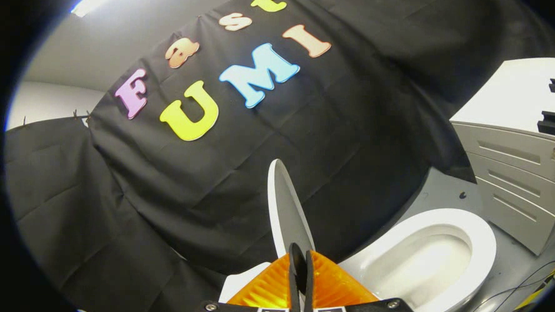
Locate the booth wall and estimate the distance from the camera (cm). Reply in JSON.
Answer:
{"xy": [150, 197], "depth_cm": 93.4}

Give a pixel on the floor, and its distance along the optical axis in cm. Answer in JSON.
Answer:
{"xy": [449, 191], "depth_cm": 86.4}

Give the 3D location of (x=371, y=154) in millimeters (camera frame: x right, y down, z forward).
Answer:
(519, -15, 1053)

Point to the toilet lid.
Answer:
[287,210]

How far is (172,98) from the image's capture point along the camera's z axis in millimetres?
1005

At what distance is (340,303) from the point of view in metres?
0.071

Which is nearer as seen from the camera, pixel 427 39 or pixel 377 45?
pixel 427 39

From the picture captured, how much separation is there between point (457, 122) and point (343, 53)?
0.927 metres

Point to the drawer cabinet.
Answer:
(519, 173)

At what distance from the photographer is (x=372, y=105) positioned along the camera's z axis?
1.074m

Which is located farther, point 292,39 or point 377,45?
point 292,39

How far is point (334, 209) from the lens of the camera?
101.1cm

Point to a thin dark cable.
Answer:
(500, 304)

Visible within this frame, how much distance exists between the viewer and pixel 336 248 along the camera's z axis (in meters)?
0.999

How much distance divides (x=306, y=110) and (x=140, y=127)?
94.0cm

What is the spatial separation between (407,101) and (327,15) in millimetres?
816

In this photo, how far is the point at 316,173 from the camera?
101.8cm

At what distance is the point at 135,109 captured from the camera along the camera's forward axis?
979 mm

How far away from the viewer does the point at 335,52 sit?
1.079 meters

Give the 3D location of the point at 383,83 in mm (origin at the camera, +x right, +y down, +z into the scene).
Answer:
(621, -518, 1053)

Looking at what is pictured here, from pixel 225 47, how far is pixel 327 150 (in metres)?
0.927

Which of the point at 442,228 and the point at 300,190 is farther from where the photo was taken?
the point at 300,190

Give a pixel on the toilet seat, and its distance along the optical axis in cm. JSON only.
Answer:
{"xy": [449, 229], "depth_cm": 33.8}
